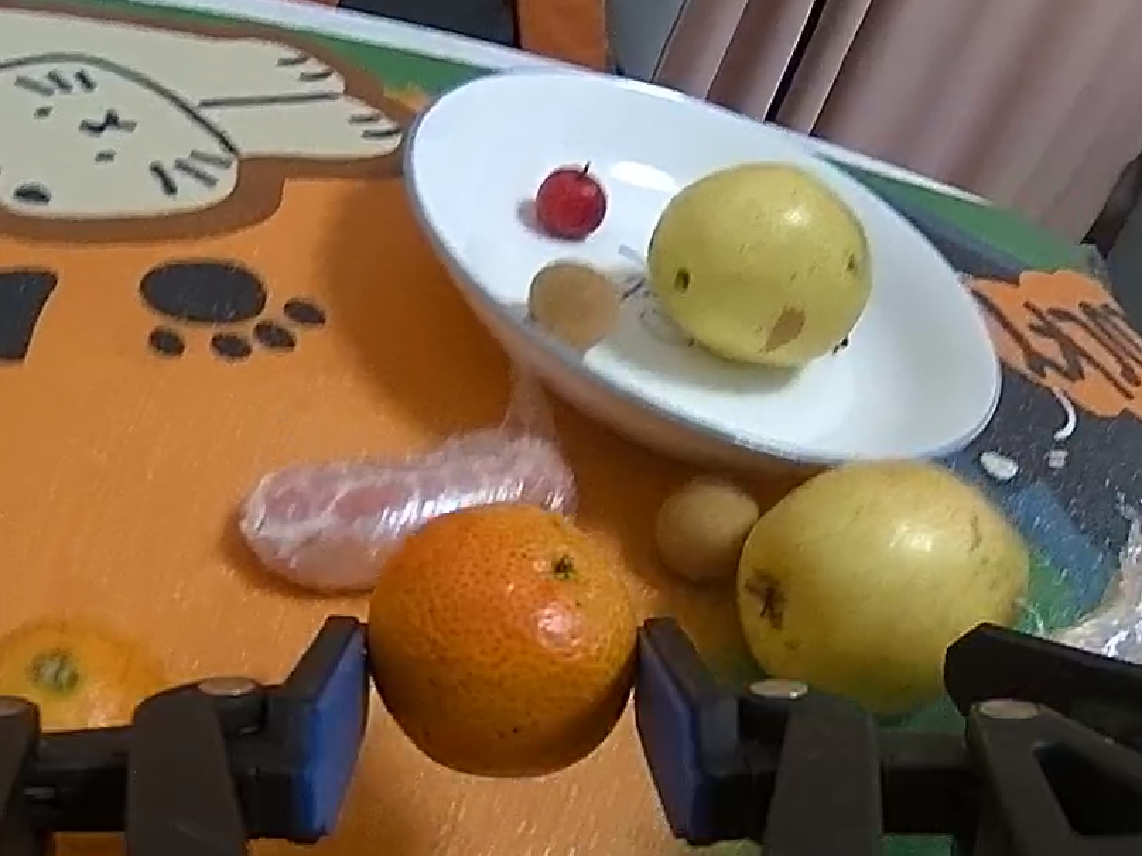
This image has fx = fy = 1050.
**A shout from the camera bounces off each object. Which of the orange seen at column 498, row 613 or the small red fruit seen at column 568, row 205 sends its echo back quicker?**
The orange

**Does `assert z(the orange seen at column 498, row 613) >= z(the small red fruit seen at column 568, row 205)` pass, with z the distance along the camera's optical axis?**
No

